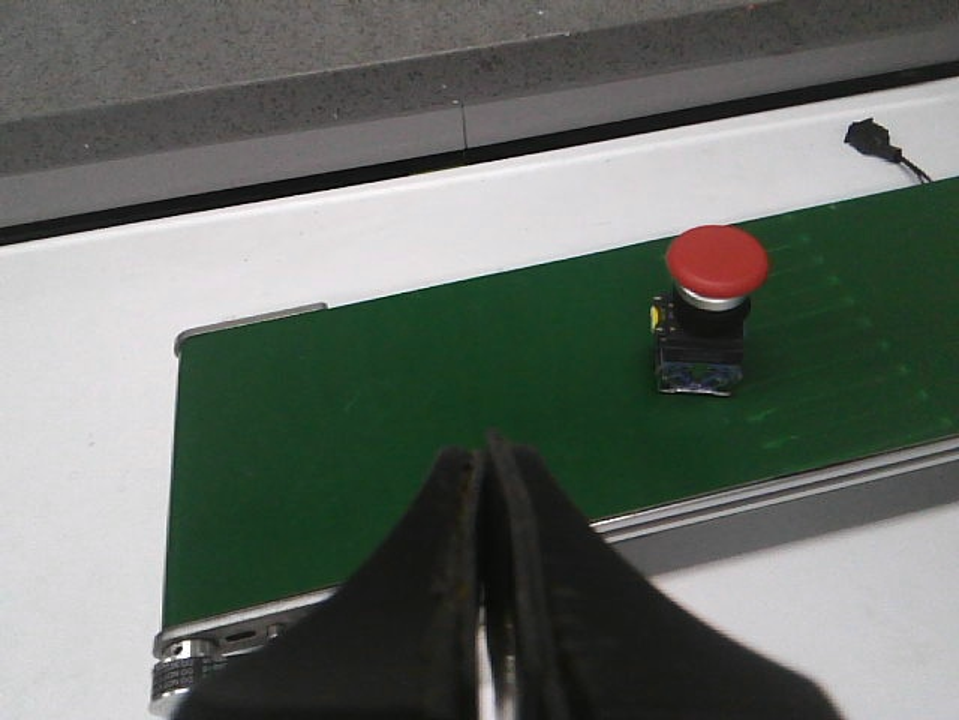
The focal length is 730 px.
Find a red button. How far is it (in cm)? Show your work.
Location: (718, 266)
Edge pixels: (667, 264), (769, 264)
Size in the image = 769 − 667 = 102 px
Physical size ≈ 3.8 cm
Distance from the camera = focal length × physical size / size in the image = 730 × 3.8 / 102 = 27.2 cm
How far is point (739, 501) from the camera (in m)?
0.309
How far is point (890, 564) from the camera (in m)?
0.349
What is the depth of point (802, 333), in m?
0.352
